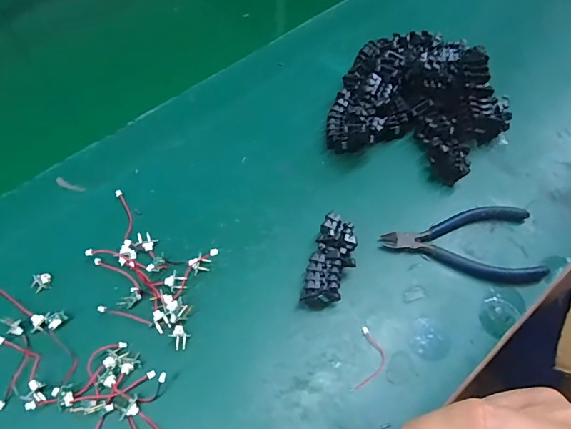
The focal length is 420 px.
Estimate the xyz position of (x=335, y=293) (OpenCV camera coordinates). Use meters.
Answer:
(0.034, 0.055, 0.289)

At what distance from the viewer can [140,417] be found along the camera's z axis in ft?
0.87

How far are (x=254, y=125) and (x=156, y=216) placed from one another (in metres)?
0.13

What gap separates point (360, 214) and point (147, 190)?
18.3cm

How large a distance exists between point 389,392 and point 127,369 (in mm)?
175

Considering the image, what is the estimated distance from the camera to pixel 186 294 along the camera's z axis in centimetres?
30.6

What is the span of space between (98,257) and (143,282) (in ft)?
0.14

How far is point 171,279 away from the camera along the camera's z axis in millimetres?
310

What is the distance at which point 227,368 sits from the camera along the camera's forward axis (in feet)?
0.93

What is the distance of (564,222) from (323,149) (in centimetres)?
20.6

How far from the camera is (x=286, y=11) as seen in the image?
1282mm

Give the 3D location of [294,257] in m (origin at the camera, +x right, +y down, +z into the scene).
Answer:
(0.007, 0.034, 0.326)

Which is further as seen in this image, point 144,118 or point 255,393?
point 144,118

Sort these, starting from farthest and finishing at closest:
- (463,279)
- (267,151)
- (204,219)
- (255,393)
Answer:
(267,151)
(204,219)
(463,279)
(255,393)

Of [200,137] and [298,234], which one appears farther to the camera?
[200,137]

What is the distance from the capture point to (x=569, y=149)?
379 millimetres

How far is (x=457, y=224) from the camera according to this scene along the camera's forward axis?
33.0 centimetres

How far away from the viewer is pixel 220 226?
1.119 ft

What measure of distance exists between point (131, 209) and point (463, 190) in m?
0.28

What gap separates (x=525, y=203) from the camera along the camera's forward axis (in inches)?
13.61

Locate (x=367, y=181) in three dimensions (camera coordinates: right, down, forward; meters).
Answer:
(0.071, -0.029, 0.360)

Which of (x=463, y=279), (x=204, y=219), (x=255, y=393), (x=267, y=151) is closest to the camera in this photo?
(x=255, y=393)

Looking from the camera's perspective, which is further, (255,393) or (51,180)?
(51,180)
